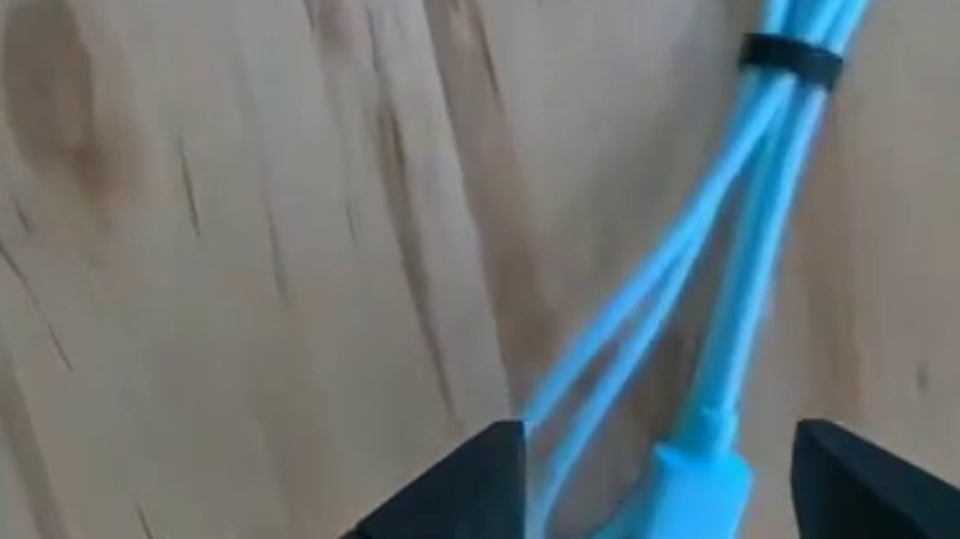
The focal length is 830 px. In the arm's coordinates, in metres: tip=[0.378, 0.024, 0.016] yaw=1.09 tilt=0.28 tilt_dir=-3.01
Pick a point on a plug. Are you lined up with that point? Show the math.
Plug: pixel (688, 535)
Going straight down, the gripper lands at: (681, 416)
Error right in the picture ~ 0.001 m
Error up in the picture ~ -0.019 m
Picture right, in the arm's axes = (cos(yaw), sin(yaw)) = (cos(1.09), sin(1.09)) = (0.462, 0.887)
Picture up, in the arm's axes = (-sin(yaw), cos(yaw)) = (-0.887, 0.462)
Move = error right * picture right + error up * picture up = 0.001 * (0.462, 0.887) + (-0.019) * (-0.887, 0.462) = (0.017, -0.008) m
New position = tip + move = (0.378, 0.024) + (0.017, -0.008) = (0.395, 0.016) m
Distance to move = sqrt(0.017**2 + (-0.008)**2) = 0.019 m
Lined up (within 0.02 m)? 0.019 < 0.02, so yes
